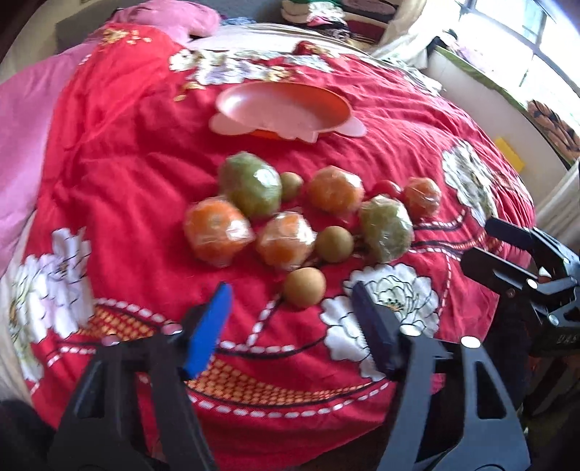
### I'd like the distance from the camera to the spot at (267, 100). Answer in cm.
Its depth is about 24.6 centimetres.

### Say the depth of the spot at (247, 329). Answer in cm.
Approximately 11.8 centimetres.

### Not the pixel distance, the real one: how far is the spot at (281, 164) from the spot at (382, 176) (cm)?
Estimated: 10.2 centimetres.

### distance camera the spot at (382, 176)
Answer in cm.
It's 20.7 centimetres away.

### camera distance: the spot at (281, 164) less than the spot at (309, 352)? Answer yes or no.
no

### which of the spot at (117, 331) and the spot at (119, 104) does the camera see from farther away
The more distant is the spot at (119, 104).

